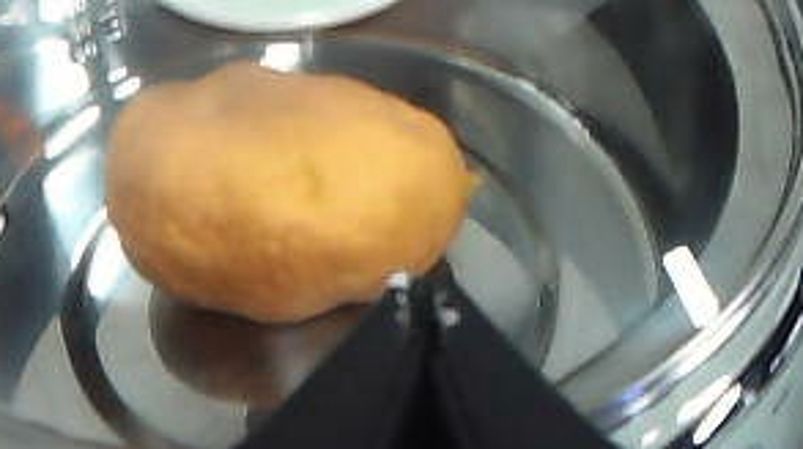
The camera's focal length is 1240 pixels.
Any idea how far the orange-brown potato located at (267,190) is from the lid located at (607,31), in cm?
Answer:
11.9 cm
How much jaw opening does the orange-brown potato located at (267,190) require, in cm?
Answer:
5.2 cm
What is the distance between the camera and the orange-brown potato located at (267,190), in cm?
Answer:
24.5 cm
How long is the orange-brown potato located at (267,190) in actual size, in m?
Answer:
0.076 m
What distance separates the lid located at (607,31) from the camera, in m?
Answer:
0.327 m
